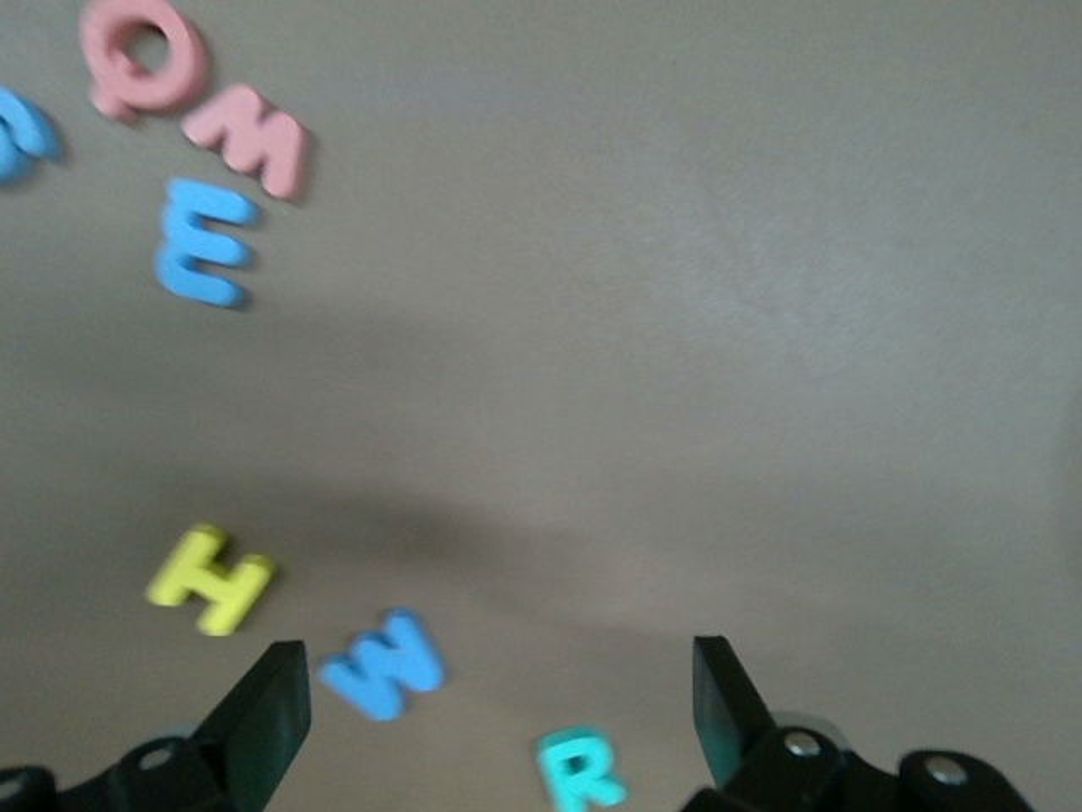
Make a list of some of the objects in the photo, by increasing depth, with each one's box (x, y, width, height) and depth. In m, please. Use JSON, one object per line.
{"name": "pink letter Q", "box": [79, 0, 127, 123], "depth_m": 0.201}
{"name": "pink letter M", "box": [183, 85, 123, 115], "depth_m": 0.207}
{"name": "blue foam letter", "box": [156, 178, 99, 130], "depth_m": 0.212}
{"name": "yellow letter H", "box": [147, 524, 129, 112], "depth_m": 0.228}
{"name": "blue foam letter", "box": [320, 609, 125, 112], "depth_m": 0.242}
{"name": "blue foam letter", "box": [536, 727, 91, 85], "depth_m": 0.259}

